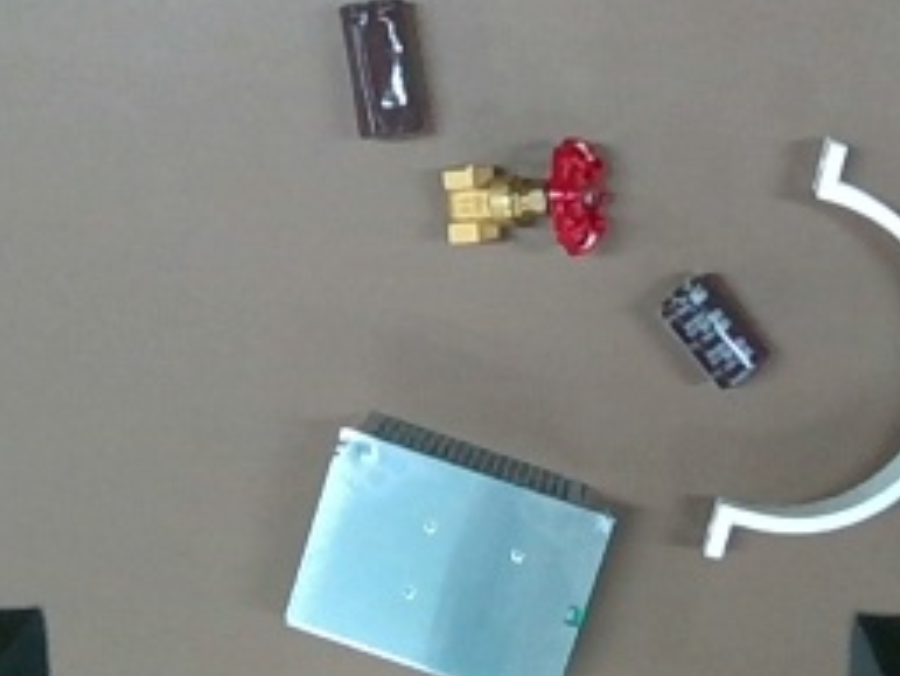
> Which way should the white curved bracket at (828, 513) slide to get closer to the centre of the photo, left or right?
Left
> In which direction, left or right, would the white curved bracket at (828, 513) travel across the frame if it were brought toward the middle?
Left
